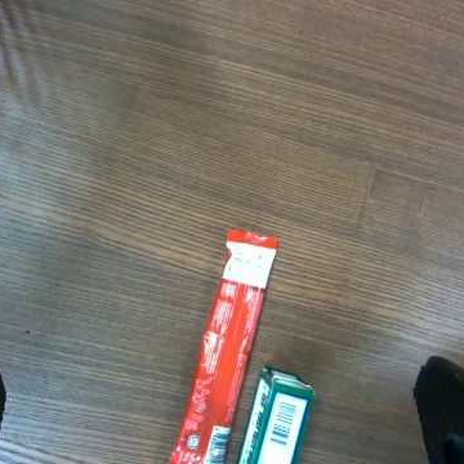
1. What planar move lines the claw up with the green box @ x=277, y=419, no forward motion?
3.6 cm to the right; 11.5 cm down
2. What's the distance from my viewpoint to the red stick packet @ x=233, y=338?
24.6 cm
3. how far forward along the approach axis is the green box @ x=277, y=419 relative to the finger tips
8.6 cm
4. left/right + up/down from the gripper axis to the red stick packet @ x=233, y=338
1.3 cm to the right; 9.2 cm down
